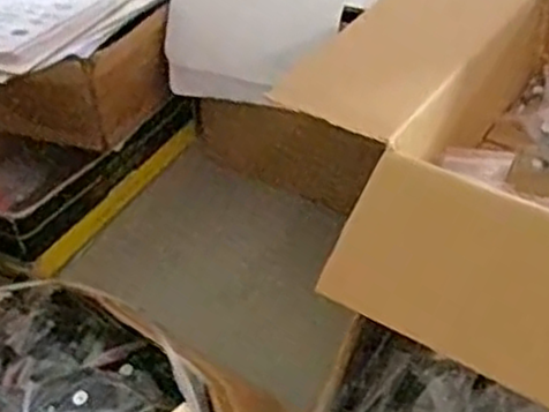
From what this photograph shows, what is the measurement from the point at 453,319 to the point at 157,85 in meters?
0.449

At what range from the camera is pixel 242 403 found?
2.099ft

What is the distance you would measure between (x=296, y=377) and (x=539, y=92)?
395 millimetres

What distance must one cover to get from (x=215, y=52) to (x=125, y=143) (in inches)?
5.77

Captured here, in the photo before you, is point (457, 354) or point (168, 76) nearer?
point (457, 354)

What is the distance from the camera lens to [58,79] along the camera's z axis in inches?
32.07

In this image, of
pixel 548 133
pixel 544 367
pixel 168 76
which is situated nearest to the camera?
pixel 544 367

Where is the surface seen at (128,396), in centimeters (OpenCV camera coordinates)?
(-11.1, 14.4, 63.3)

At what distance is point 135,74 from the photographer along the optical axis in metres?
0.885

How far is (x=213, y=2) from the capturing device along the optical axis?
86.9 centimetres

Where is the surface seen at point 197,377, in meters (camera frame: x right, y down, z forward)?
(-0.058, 0.129, 0.628)

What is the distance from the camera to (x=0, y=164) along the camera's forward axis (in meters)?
0.968

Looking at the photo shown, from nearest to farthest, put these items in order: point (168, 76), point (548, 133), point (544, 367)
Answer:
1. point (544, 367)
2. point (548, 133)
3. point (168, 76)

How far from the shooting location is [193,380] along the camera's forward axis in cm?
62.2

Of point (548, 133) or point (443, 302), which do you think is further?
point (548, 133)

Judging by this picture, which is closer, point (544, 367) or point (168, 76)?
point (544, 367)

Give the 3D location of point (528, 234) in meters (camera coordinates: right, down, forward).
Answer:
(0.186, 0.021, 0.613)

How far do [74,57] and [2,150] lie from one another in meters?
0.201

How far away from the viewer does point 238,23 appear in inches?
33.78

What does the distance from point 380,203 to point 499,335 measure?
131 mm

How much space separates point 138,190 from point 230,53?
0.222 meters

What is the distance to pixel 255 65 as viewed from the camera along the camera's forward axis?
0.848m

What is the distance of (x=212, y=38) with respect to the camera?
87.3cm
